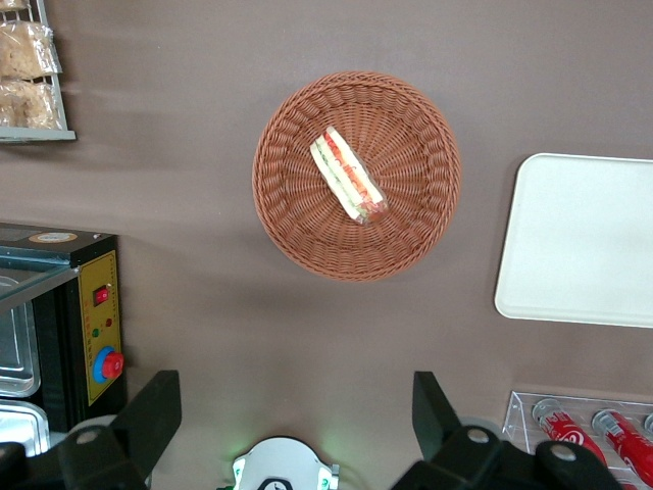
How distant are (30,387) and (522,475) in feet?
2.379

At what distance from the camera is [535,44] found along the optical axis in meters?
0.549

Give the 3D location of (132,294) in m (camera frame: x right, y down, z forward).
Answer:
(-0.337, 0.075, 0.673)

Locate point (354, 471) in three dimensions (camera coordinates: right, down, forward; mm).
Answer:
(48, 421, 752)

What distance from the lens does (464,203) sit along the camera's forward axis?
0.611 metres

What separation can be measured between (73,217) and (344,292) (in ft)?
1.506

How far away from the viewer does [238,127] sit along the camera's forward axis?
0.595 metres

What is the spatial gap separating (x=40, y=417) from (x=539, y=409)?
81.3cm

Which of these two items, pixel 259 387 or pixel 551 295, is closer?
pixel 551 295

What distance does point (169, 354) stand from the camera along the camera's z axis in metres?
0.701

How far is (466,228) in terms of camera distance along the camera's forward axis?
0.621 metres

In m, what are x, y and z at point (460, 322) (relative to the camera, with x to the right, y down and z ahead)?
(0.220, 0.120, 0.663)

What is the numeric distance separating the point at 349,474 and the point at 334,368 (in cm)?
23.2

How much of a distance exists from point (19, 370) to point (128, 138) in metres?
0.387

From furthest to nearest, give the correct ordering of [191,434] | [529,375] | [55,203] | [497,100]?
[191,434] → [529,375] → [55,203] → [497,100]

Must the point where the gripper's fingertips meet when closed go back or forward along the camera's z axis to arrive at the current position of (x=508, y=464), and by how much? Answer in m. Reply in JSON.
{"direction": "back", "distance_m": 0.064}

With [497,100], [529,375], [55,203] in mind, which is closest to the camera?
[497,100]

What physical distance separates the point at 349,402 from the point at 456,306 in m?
0.258

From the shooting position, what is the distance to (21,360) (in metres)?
0.591

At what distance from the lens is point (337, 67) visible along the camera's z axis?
0.567 m

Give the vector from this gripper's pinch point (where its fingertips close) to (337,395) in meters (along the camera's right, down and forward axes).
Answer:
(0.026, 0.208, 0.546)

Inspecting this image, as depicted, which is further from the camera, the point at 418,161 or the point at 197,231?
the point at 197,231

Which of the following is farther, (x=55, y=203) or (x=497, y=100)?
(x=55, y=203)

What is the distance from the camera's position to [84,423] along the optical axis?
598 millimetres

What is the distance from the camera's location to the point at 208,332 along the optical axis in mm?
687

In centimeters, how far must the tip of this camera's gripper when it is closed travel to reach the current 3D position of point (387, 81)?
45.5

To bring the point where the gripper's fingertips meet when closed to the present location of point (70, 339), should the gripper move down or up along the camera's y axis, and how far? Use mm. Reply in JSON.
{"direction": "down", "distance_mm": 74}
